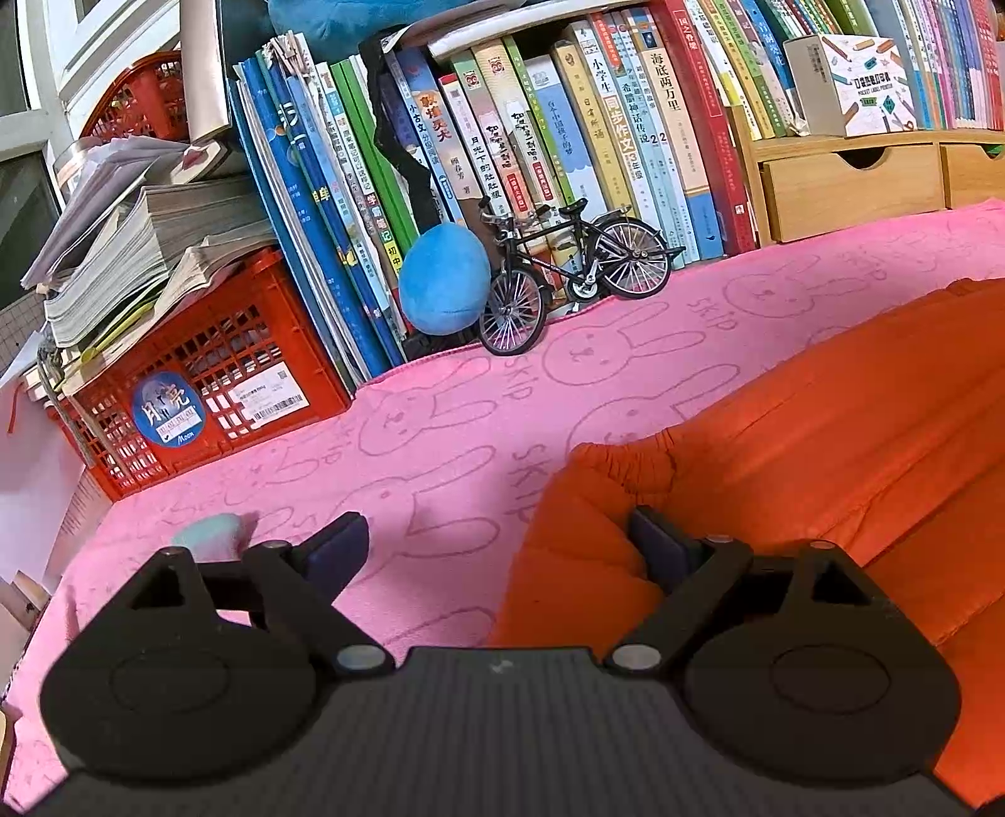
**Question:** the spot where the red crate at x=245, y=327 is: what camera-relative move (left/right, up/down, forward/back) gets the blue plush ball at x=445, y=276 there? Answer in centimetres. Use signs: + is right and down and forward.
**Answer:** [-16.0, 2.3, 2.5]

**Question:** Toward the red crate at x=245, y=327: must the toy bicycle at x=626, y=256 shift left or right in the frame?
**Answer:** left

**Question:** Is the blue plush ball slimmer than 8 cm? Return a boolean.
**Answer:** True

